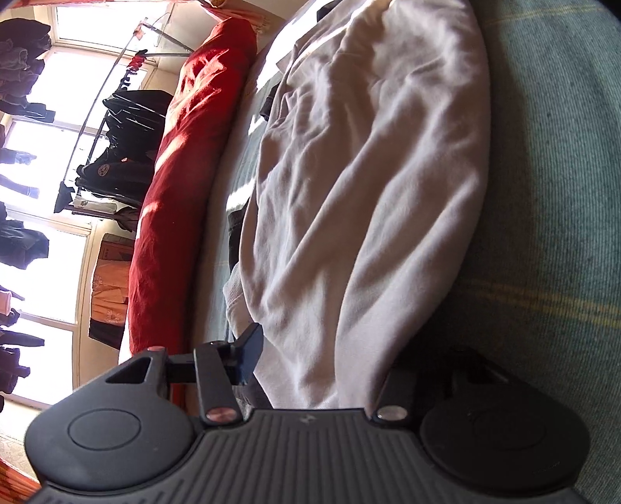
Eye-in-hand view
[request] how far away is the spot at (506, 83) from the camera in this shot
(A) 0.096 metres
(B) 0.161 metres
(C) 0.056 metres
(D) 0.273 metres
[reply] (A) 0.096 metres
[request] I'm trying to figure out how much farther back the spot at (209, 297) is than the spot at (519, 175). Any idea?
(A) 0.228 metres
(B) 0.352 metres
[reply] (B) 0.352 metres
[request] Report the point-to-point distance between the spot at (209, 297) and the spot at (277, 309).
(A) 0.280 metres
(B) 0.404 metres
(C) 0.840 metres
(D) 0.582 metres
[reply] (A) 0.280 metres
[request] Estimate the camera's range to the spot at (249, 433).
(A) 0.027 metres
(B) 0.053 metres
[reply] (B) 0.053 metres
[request] dist the spot at (77, 302) to the spot at (135, 426)?
(A) 2.400 metres
(B) 5.073 metres
[reply] (A) 2.400 metres
[request] How distant is the spot at (249, 433) from the spot at (506, 83)?
(A) 0.117 metres
(B) 0.170 metres
[reply] (B) 0.170 metres
[request] Checking: how far is the spot at (277, 309) from my camera right now?
(A) 0.052 metres
(B) 0.103 metres
(C) 0.202 metres
[reply] (C) 0.202 metres
